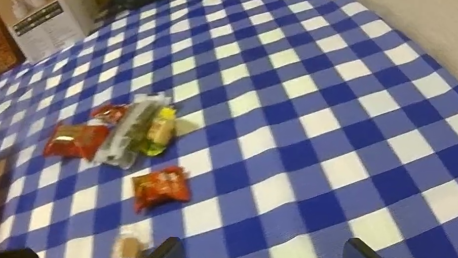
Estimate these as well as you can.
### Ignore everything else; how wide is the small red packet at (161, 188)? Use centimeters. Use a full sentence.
The width across the small red packet at (161, 188) works out to 2.6 cm.

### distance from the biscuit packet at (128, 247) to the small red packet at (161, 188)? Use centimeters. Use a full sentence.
The small red packet at (161, 188) lies at a distance from the biscuit packet at (128, 247) of about 5.3 cm.

